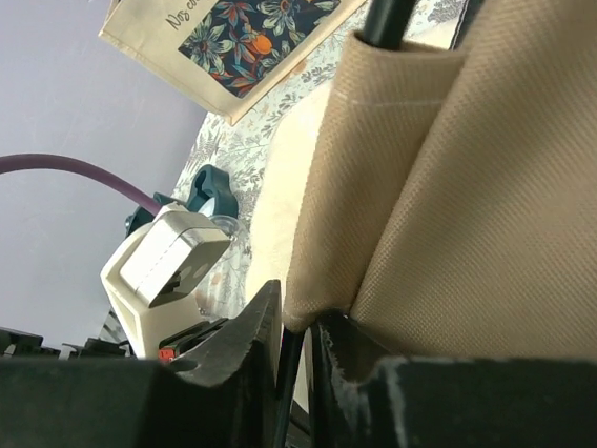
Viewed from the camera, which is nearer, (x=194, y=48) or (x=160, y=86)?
(x=194, y=48)

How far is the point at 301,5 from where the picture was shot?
0.620 meters

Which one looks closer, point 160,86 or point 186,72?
point 186,72

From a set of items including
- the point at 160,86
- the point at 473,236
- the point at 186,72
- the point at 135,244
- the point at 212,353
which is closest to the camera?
the point at 212,353

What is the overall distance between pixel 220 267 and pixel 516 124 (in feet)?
1.827

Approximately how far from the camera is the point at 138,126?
842 millimetres

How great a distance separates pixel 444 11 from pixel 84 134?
654 millimetres

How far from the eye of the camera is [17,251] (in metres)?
0.727

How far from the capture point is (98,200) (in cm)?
80.5

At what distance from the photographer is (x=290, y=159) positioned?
37.5 centimetres

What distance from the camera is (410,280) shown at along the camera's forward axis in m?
0.112

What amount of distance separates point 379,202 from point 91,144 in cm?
82.1

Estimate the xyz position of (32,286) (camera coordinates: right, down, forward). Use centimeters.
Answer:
(-49.3, 11.6, 74.6)

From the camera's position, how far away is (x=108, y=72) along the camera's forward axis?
797mm

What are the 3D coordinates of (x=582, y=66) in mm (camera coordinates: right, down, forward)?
(58, -32, 85)

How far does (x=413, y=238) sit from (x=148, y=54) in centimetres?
66.7

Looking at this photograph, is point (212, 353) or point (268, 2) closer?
point (212, 353)

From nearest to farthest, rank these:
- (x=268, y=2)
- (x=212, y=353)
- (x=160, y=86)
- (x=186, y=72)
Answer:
1. (x=212, y=353)
2. (x=268, y=2)
3. (x=186, y=72)
4. (x=160, y=86)

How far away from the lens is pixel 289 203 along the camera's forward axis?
14.65 inches

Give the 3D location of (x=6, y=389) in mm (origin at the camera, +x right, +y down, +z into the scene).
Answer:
(-23, 13, 32)

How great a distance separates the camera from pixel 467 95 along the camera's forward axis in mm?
86

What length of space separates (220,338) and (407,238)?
52 millimetres

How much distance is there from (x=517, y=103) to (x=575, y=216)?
1.25 inches
